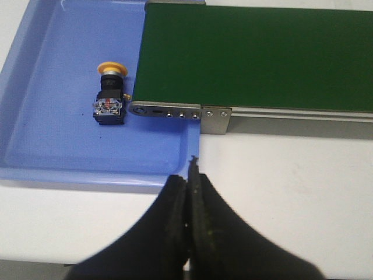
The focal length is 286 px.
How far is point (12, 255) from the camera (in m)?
0.31
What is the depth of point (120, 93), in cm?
36.1
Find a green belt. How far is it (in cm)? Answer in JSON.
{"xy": [256, 58], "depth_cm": 33.2}
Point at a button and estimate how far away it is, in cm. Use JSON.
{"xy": [109, 95], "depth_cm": 36.1}
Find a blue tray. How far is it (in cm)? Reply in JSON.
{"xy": [35, 87], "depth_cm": 39.7}
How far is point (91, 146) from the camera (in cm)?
36.2
